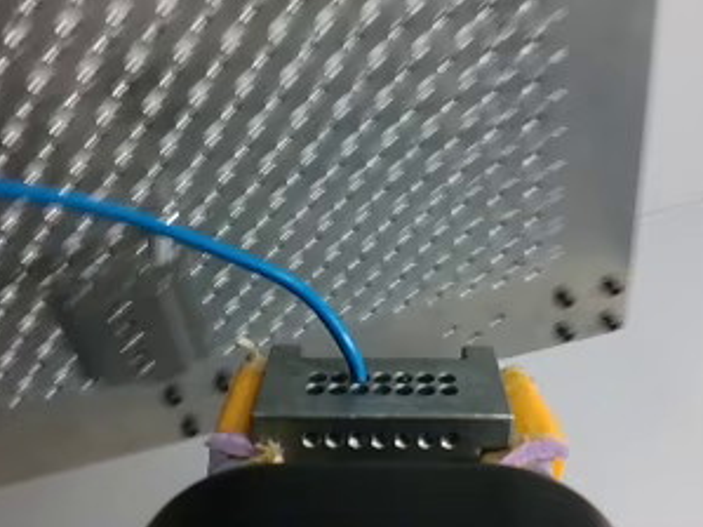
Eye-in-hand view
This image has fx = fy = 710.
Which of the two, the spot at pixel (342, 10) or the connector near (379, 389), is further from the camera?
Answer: the spot at pixel (342, 10)
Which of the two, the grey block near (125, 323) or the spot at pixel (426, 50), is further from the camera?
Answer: the grey block near (125, 323)
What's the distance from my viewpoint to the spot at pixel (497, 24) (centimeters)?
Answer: 31.6 centimeters
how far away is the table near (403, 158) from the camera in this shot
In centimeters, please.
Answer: 34.8 centimeters
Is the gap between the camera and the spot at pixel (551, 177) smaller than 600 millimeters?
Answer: yes
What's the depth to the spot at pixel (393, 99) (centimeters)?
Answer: 32.9 centimeters
